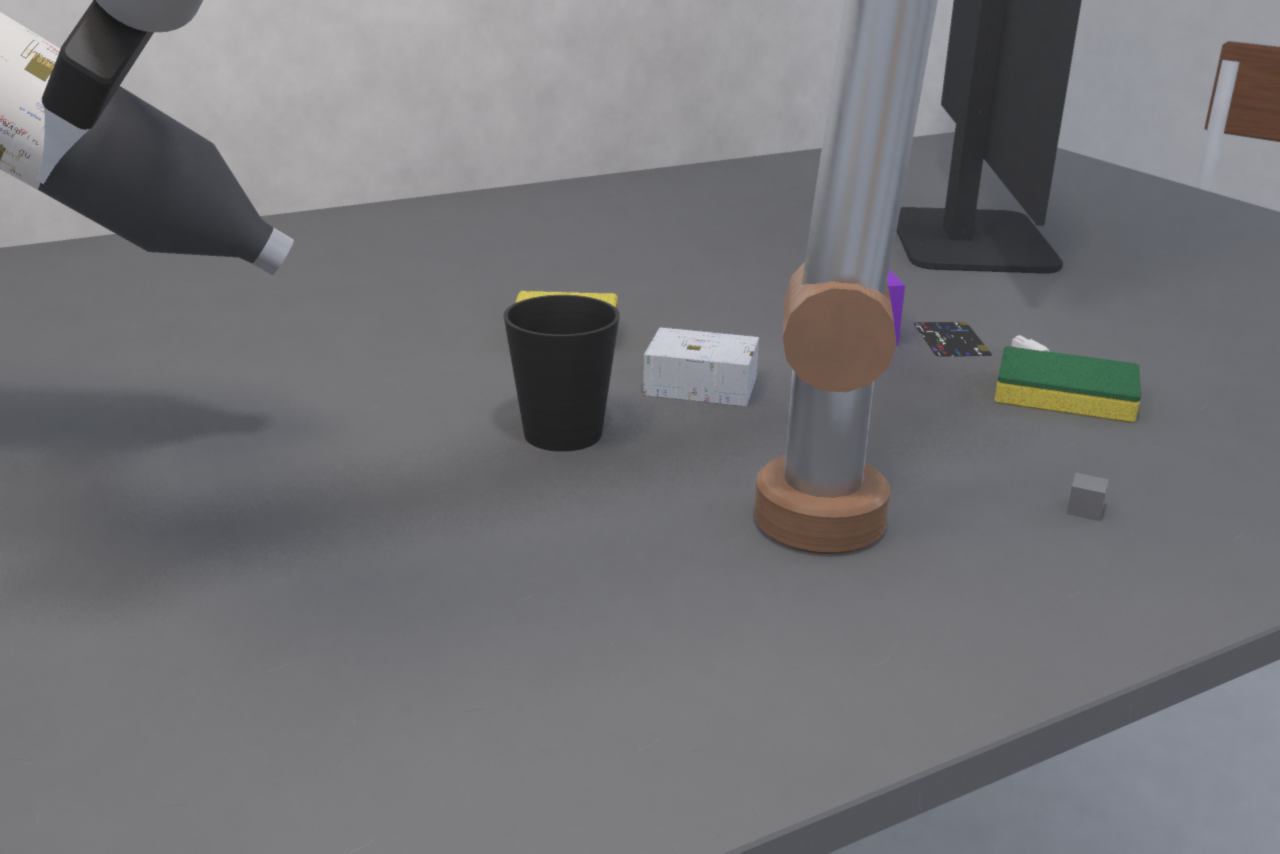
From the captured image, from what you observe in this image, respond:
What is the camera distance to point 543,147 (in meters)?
1.67

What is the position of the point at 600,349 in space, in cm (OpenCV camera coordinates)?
(-3.0, -5.8, 93.0)

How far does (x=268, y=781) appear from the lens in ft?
2.07

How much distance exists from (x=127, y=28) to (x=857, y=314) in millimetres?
445

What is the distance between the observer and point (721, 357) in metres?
1.04

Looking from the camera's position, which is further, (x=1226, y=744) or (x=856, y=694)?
(x=1226, y=744)

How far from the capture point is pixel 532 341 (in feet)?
3.01

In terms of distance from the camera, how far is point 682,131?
175.9cm

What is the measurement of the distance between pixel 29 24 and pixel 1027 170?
1.05m

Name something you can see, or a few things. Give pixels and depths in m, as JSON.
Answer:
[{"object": "cube", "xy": [1087, 496], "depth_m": 0.879}, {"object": "monitor", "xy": [1000, 133], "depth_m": 1.332}]

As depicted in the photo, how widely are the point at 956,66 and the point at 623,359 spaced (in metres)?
0.73

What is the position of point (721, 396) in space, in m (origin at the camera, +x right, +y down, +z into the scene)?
(0.069, -0.026, 1.046)

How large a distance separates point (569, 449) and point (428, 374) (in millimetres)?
196

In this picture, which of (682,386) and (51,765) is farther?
(682,386)

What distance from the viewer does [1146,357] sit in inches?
45.64

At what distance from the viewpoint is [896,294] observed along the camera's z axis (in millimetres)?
1151

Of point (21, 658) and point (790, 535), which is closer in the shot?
point (21, 658)

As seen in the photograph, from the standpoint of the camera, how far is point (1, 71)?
30.23 inches
